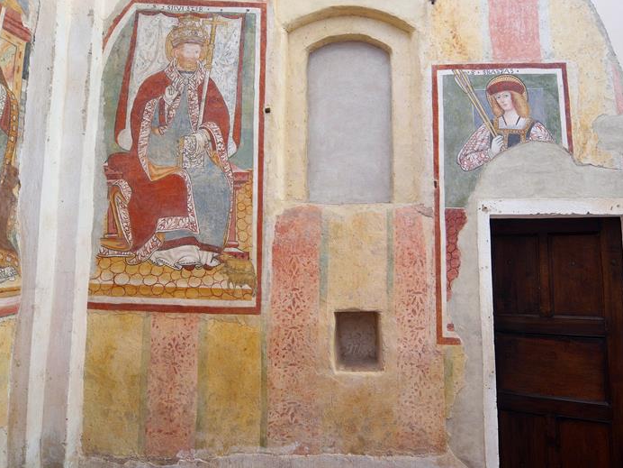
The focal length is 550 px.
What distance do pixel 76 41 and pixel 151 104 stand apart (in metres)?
0.66

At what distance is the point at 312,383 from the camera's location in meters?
3.75

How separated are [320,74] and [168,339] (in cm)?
219

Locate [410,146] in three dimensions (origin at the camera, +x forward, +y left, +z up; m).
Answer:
(3.88, -0.71, 0.63)

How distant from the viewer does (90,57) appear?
3.87m

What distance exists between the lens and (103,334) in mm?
3852

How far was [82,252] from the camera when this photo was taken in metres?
3.83

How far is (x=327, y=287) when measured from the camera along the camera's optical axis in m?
3.76

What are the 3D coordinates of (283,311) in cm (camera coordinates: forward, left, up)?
(378, 19, -52)

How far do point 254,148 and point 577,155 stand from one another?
7.26ft

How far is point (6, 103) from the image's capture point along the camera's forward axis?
10.8ft

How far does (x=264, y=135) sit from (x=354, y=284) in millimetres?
1206

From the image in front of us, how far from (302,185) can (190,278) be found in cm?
101

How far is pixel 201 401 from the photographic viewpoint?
12.4ft

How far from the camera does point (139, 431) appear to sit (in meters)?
3.81

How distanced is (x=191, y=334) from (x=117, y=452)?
0.90 metres

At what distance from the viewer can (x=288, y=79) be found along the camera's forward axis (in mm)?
4046

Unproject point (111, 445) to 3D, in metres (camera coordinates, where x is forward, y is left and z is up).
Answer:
(3.82, 1.31, -1.38)
